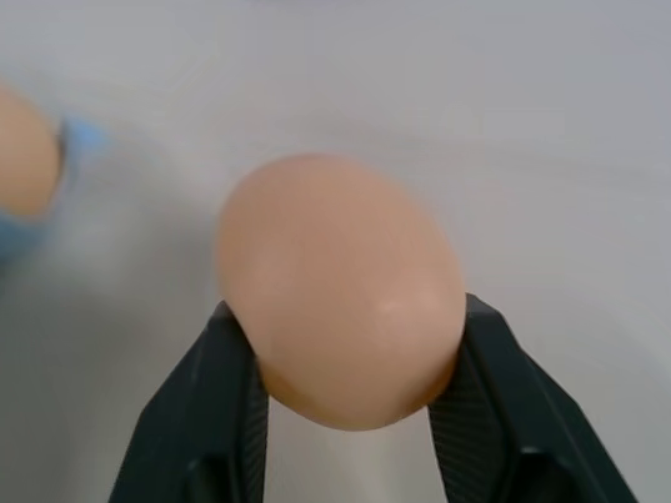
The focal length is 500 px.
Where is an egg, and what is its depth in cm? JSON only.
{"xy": [340, 280], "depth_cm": 6.7}
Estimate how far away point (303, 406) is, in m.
0.07
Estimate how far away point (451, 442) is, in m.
0.07
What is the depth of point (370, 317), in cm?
6.6
